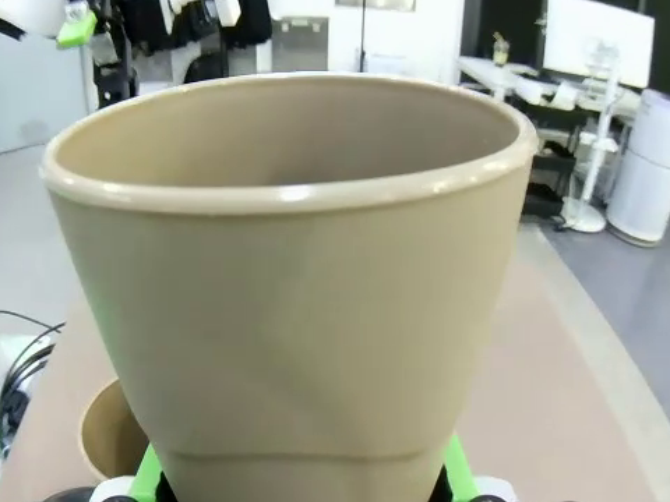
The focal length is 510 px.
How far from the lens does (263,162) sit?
117 millimetres

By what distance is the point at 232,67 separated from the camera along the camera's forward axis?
11.757 ft

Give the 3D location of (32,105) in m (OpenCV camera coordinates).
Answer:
(-2.350, -1.213, 3.386)

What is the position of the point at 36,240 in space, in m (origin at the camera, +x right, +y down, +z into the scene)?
(-1.540, -0.082, 2.308)

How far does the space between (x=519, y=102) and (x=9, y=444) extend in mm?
2534

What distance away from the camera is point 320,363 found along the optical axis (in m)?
0.067

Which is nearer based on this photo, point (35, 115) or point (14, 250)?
point (14, 250)

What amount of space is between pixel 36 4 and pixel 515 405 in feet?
2.187

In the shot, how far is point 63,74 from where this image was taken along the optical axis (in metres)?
3.333

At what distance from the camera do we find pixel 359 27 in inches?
140.05

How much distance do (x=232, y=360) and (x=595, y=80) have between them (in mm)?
3254

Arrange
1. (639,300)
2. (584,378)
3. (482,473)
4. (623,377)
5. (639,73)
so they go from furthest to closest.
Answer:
(639,73) → (639,300) → (623,377) → (584,378) → (482,473)

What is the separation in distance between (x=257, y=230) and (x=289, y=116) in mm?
64

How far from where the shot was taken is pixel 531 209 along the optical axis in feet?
8.592

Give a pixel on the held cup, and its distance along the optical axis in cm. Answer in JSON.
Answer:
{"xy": [291, 308], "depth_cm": 6.2}

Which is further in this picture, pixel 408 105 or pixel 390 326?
pixel 408 105

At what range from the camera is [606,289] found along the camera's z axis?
2194 mm

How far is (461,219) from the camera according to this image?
0.209 feet
